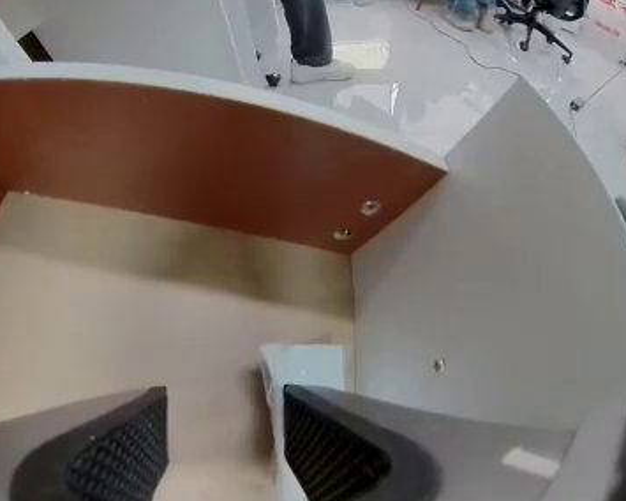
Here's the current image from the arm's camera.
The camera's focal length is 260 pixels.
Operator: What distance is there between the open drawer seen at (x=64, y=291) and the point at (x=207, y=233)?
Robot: roughly 9.9 centimeters
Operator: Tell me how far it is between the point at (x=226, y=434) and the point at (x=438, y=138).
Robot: roughly 135.3 centimeters
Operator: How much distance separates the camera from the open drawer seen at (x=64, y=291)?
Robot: roughly 11.0 centimeters
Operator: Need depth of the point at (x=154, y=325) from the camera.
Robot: roughly 12.8 centimeters
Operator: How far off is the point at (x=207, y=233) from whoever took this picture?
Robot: roughly 16.5 centimeters
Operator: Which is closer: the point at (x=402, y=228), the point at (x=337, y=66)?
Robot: the point at (x=402, y=228)
